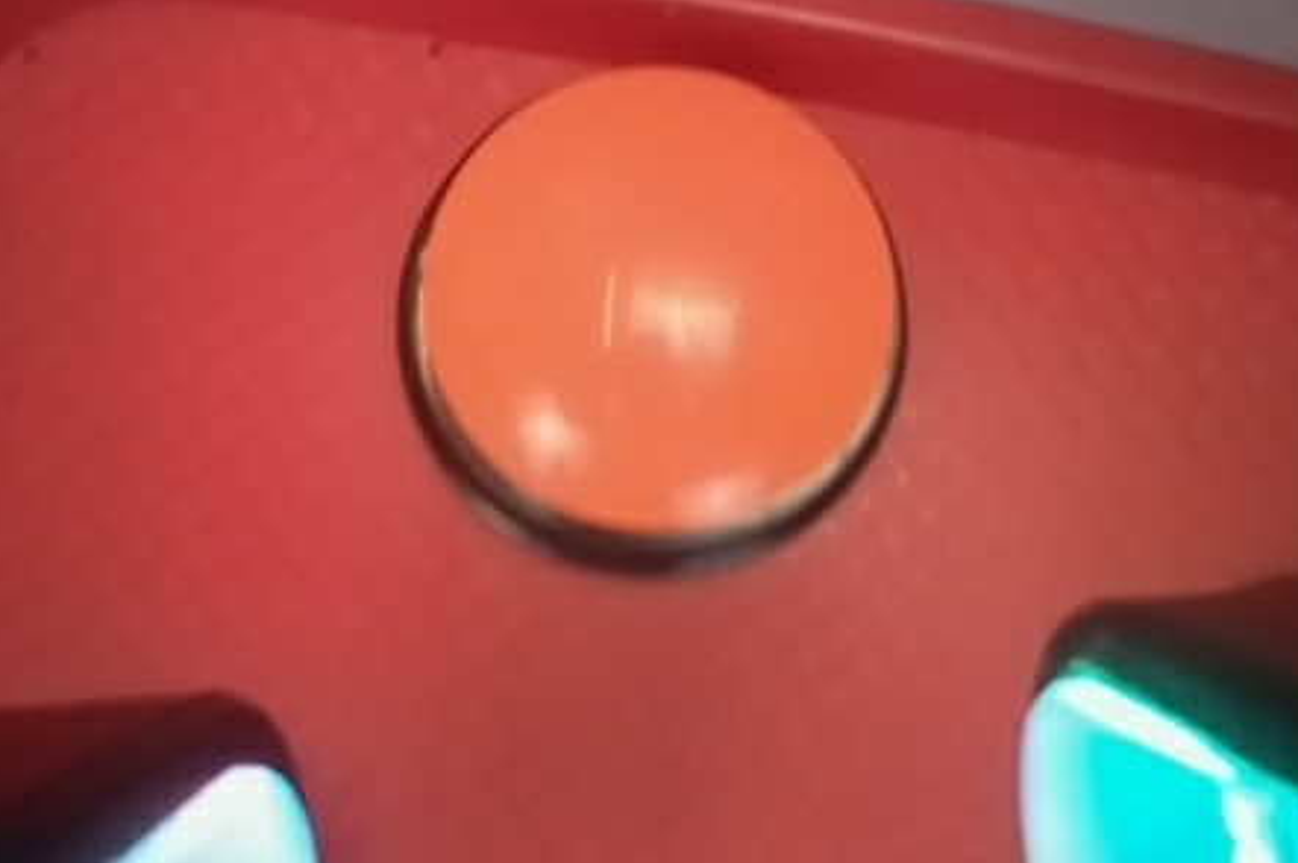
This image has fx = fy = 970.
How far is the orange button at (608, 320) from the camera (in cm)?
14.3
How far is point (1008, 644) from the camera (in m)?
0.17
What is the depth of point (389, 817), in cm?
16.6
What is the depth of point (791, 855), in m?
0.17
